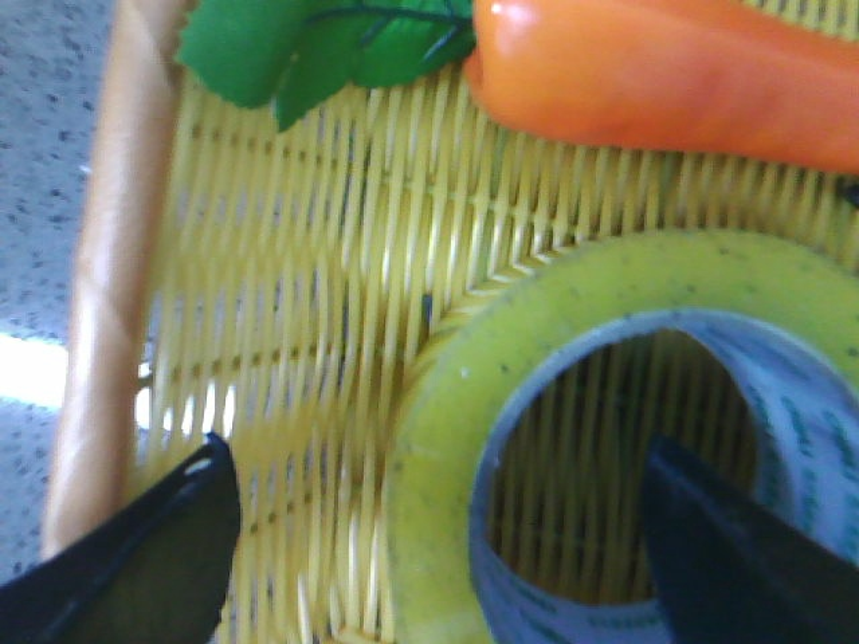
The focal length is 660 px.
- the orange carrot seen at (673,79) relative offset (hand frame) (cm; count right and down and forward as positive): 5.0, -6.7, 4.8
- forward gap from the jaw tips along the tool axis to the yellow basket seen at (116,267) (cm): 1.0
- the yellow basket seen at (116,267) L/R of the jaws: left
- Camera frame vertical offset sign from the tool axis for the yellow basket seen at (116,267): up
